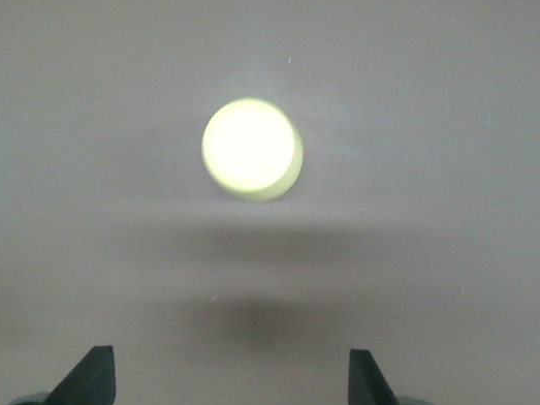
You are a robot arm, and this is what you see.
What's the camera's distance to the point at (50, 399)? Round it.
Roughly 11 centimetres

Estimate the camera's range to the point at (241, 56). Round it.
Roughly 32 centimetres

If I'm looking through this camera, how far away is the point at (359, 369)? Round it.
Roughly 13 centimetres

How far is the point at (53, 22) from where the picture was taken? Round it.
Roughly 33 centimetres

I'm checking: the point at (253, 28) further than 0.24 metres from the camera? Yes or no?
Yes

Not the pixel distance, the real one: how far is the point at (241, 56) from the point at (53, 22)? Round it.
Roughly 16 centimetres

